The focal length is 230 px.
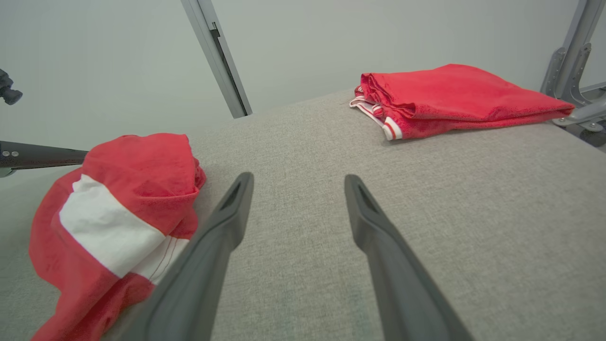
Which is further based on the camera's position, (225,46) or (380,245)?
(225,46)

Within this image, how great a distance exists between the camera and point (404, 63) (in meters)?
0.668

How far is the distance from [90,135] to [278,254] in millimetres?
841

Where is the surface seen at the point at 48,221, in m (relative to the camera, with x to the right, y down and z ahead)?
(-0.234, 0.051, 0.202)

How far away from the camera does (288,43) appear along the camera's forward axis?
61.0 centimetres

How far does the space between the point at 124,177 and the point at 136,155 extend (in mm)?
32

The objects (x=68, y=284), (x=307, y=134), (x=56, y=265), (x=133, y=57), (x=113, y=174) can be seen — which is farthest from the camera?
(x=133, y=57)

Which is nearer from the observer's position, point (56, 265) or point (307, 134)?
point (56, 265)

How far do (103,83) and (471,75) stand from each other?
2.750 ft

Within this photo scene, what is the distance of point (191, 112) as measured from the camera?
2.267 ft

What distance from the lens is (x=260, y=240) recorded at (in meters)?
0.192

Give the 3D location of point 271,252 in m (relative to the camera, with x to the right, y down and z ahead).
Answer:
(-0.024, 0.067, 0.182)

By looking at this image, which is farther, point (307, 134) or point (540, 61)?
point (540, 61)

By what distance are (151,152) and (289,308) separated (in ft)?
0.558

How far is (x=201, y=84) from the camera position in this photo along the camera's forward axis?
0.646 metres

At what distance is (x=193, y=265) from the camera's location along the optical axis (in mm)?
63

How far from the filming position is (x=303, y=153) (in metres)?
0.271

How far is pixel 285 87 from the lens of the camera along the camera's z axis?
67.9cm

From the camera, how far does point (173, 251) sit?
0.182m

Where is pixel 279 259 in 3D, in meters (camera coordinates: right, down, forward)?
(-0.018, 0.071, 0.177)

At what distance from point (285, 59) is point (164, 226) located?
1.891ft

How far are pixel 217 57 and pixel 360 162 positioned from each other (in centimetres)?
55.3

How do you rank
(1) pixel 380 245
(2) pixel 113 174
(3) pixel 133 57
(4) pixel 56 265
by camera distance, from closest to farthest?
(1) pixel 380 245 → (2) pixel 113 174 → (4) pixel 56 265 → (3) pixel 133 57
